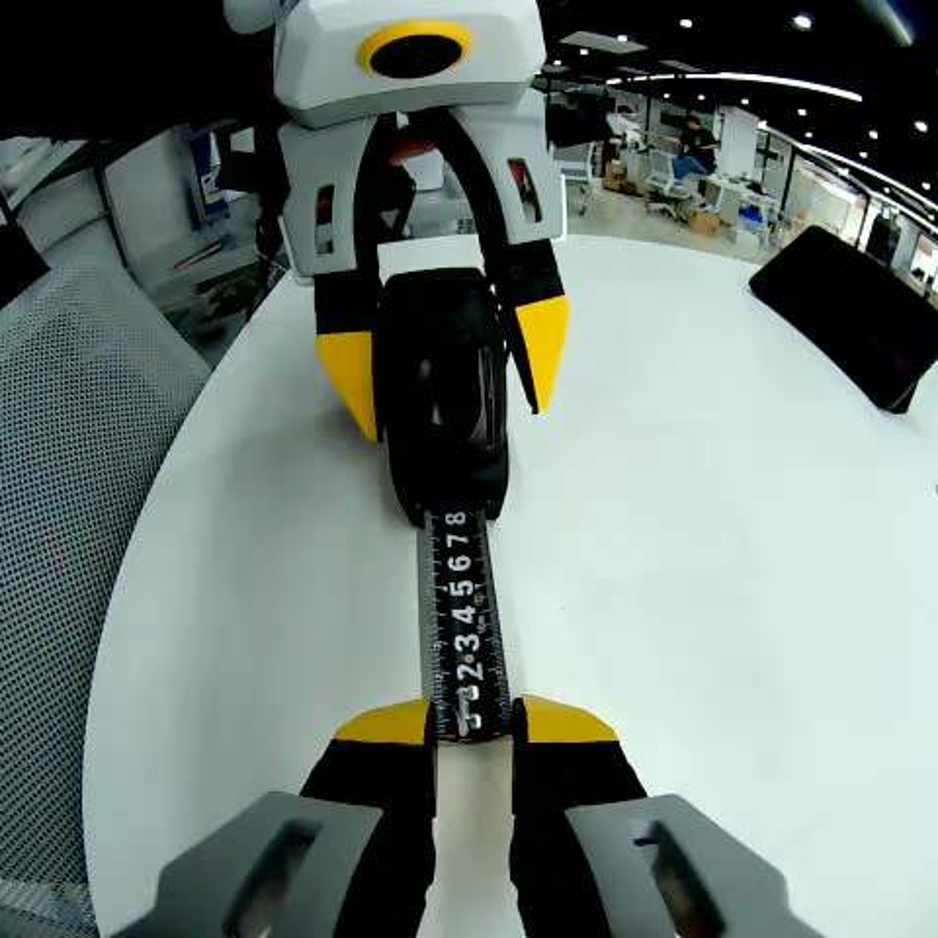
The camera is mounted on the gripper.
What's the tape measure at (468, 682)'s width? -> 2.4 centimeters
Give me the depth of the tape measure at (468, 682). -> 11.7 centimeters
